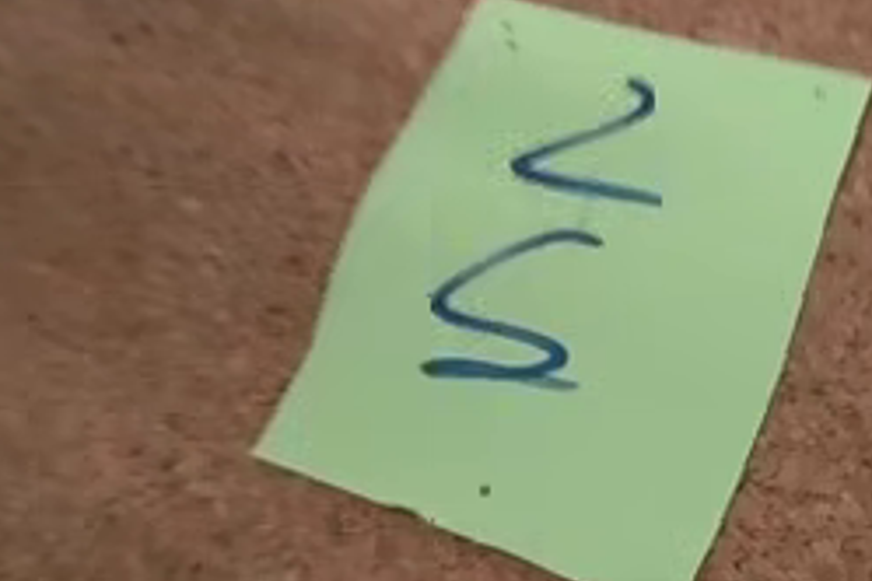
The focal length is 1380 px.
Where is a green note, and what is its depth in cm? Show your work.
Position in the image: (572, 271)
Opposite edges: (370, 190), (782, 357)
Size in the image = √((782 - 370)² + (357 - 190)²) = 445 px
Real size ≈ 5.3 cm
Distance = focal length × real size / size in the image = 1380 × 5.3 / 445 = 16.4 cm
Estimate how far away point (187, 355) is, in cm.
16.2
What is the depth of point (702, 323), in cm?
15.2
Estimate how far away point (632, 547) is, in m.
0.136
